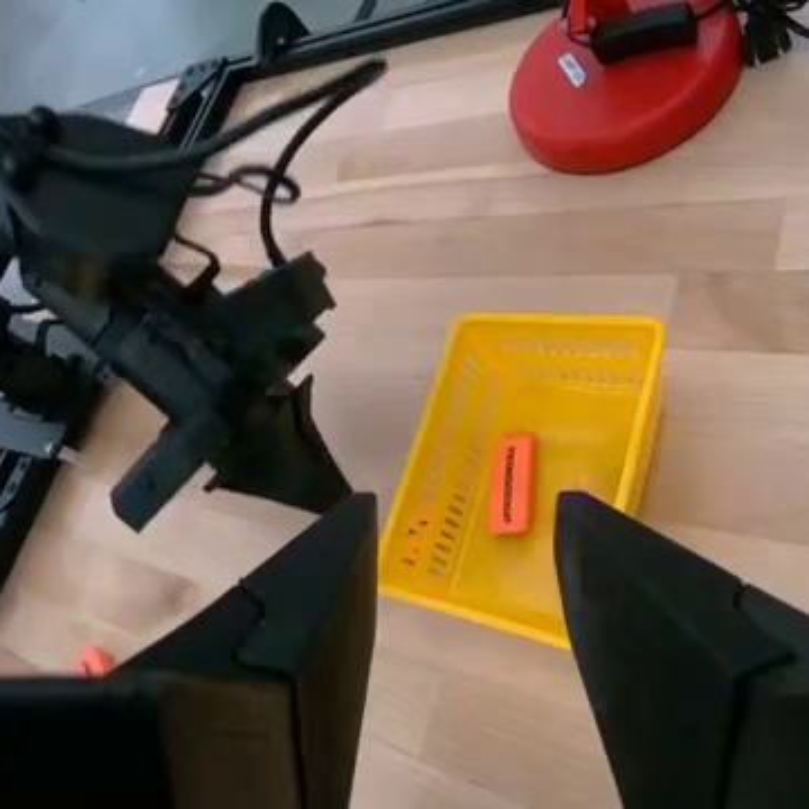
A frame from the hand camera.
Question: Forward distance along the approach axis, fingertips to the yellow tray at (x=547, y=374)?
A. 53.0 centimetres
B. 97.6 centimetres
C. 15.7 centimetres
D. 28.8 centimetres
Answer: D

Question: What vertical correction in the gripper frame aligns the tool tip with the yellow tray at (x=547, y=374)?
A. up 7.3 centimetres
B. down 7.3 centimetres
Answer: B

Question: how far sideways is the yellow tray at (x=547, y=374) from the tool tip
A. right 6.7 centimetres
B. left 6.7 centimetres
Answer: A

